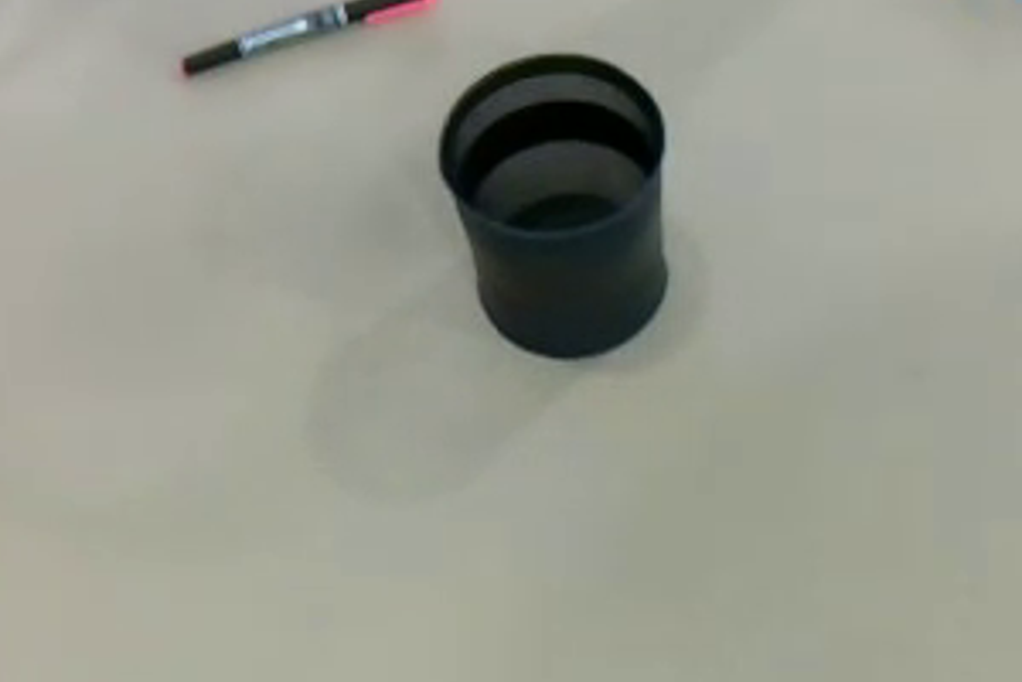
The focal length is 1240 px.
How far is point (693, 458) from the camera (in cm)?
49.8
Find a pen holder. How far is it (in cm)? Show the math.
Position in the image: (556, 141)
Endpoints: (549, 56), (556, 356)
Span in the image = sqrt((556 - 549)^2 + (356 - 56)^2) = 300 px
Real span: about 12.3 cm
Distance = focal length * real span / span in the image = 1240 * 12.3 / 300 = 50.8 cm
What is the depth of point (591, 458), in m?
0.501
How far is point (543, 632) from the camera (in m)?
0.478
